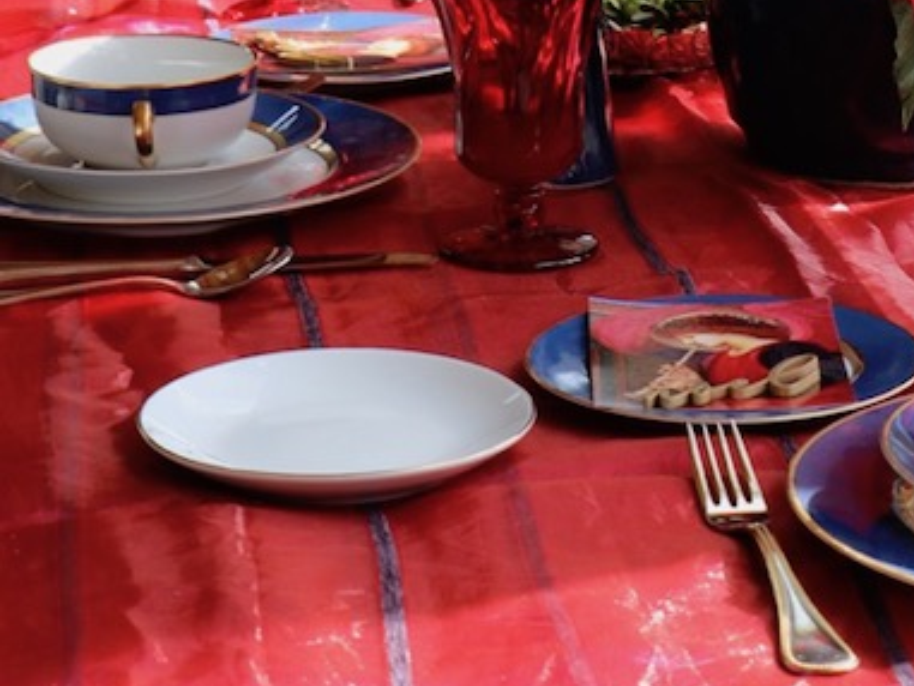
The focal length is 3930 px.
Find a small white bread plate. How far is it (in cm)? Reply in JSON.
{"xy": [337, 420], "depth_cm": 159.0}
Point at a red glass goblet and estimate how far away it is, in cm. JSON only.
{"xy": [516, 70], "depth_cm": 182.3}
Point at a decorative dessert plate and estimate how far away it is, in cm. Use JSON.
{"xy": [857, 339], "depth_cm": 170.7}
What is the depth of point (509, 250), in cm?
185.3
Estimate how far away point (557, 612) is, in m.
1.45
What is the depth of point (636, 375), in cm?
166.0
